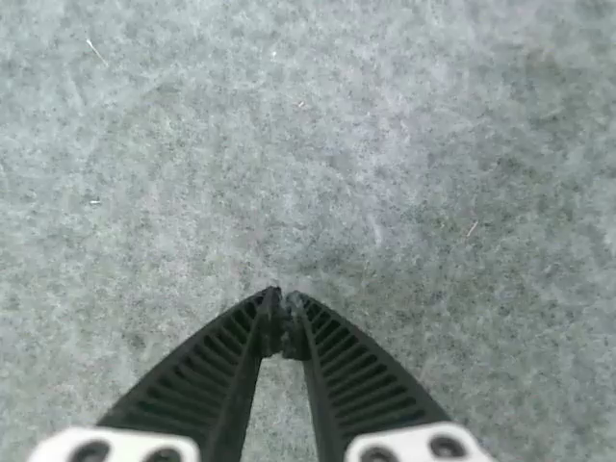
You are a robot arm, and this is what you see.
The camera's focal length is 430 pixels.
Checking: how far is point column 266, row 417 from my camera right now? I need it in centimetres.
Roughly 12.9 cm.
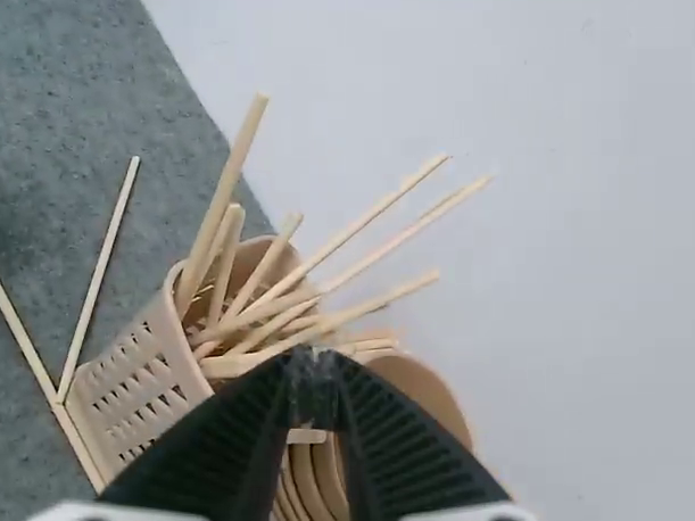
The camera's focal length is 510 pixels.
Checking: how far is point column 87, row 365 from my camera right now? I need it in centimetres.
Roughly 29.1 cm.
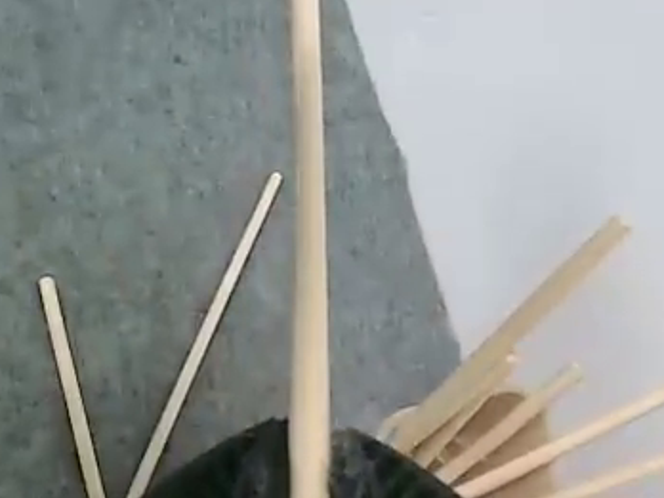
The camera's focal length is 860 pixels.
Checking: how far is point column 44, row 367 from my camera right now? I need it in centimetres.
Roughly 33.6 cm.
